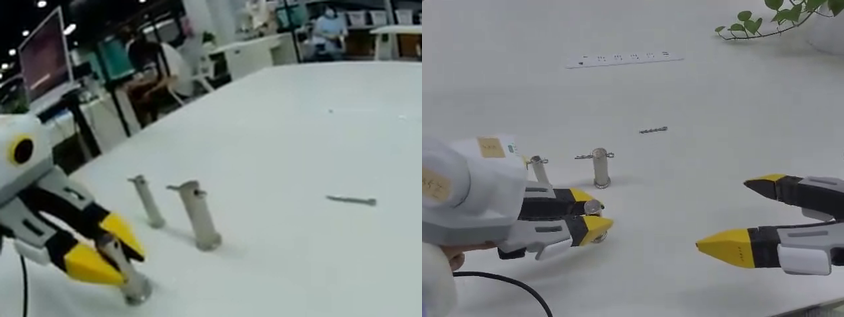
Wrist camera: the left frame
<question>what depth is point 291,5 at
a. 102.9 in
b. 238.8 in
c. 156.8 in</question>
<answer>c.</answer>
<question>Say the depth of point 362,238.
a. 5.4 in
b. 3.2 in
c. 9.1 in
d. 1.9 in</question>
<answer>c.</answer>
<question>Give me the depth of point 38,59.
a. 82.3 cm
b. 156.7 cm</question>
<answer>a.</answer>
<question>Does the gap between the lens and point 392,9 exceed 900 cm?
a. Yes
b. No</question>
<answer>b.</answer>
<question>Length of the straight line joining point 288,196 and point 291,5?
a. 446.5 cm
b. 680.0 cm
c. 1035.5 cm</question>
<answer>a.</answer>
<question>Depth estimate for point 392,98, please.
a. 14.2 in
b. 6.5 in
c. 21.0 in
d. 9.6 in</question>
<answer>c.</answer>
